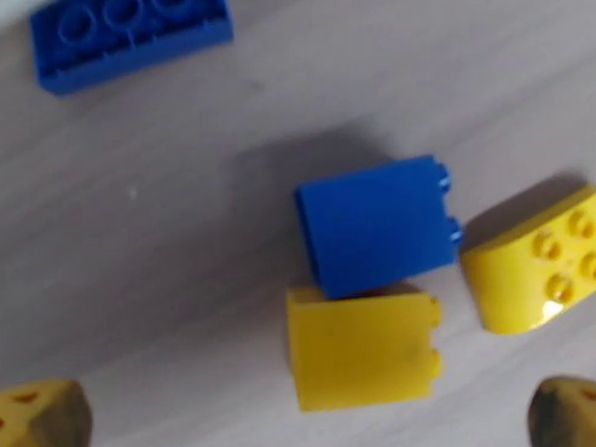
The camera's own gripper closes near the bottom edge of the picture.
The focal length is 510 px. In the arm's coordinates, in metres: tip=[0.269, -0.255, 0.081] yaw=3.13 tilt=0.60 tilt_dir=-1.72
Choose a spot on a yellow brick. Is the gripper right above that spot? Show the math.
Yellow brick: pixel (359, 349)
Going straight down, the gripper lands at: (289, 368)
Gap right in the picture ~ 0.019 m
Gap up in the picture ~ 0.005 m
Picture right, in the arm's axes = (cos(yaw), sin(yaw)) = (cos(3.13), sin(3.13)) = (-1.000, 0.012)
Picture up, in the arm's axes = (-sin(yaw), cos(yaw)) = (-0.012, -1.000)
Move = gap right * picture right + gap up * picture up = 0.019 * (-1.000, 0.012) + 0.005 * (-0.012, -1.000) = (-0.019, -0.005) m
Goal = tip + move = (0.269, -0.255) + (-0.019, -0.005) = (0.250, -0.260) m
Distance to move = sqrt((-0.019)**2 + (-0.005)**2) = 0.01965 m
Lined up (within 0.02 m)? 0.01965 < 0.02, so yes
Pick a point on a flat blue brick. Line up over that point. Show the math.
Flat blue brick: pixel (133, 30)
Going straight down, the gripper lands at: (289, 368)
Gap right in the picture ~ -0.049 m
Gap up in the picture ~ 0.099 m
Picture right, in the arm's axes = (cos(yaw), sin(yaw)) = (cos(3.13), sin(3.13)) = (-1.000, 0.012)
Picture up, in the arm's axes = (-sin(yaw), cos(yaw)) = (-0.012, -1.000)
Move = gap right * picture right + gap up * picture up = -0.049 * (-1.000, 0.012) + 0.099 * (-0.012, -1.000) = (0.048, -0.100) m
Goal = tip + move = (0.269, -0.255) + (0.048, -0.100) = (0.317, -0.355) m
Distance to move = sqrt(0.048**2 + (-0.100)**2) = 0.111 m
Lined up before the move (within 0.02 m)? 0.111 >= 0.02, so no
